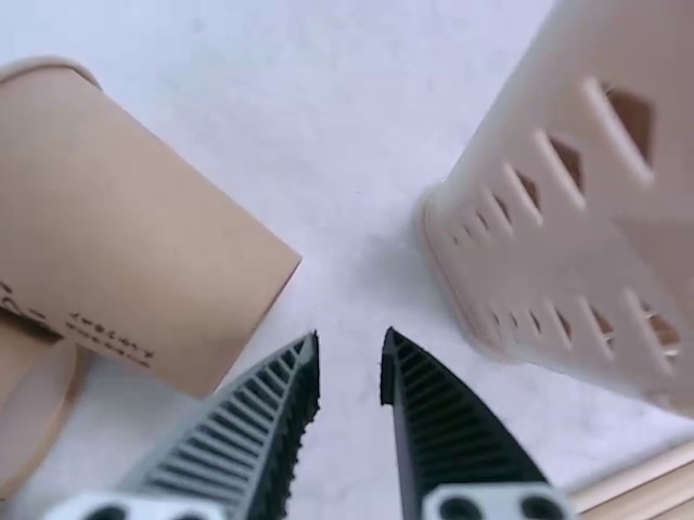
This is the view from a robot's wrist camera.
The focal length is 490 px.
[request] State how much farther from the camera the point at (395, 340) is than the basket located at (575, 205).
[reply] 1.9 inches
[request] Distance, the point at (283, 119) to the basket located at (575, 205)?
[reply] 4.7 inches
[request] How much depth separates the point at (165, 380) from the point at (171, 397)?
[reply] 1.7 inches
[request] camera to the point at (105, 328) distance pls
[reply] 4.8 inches
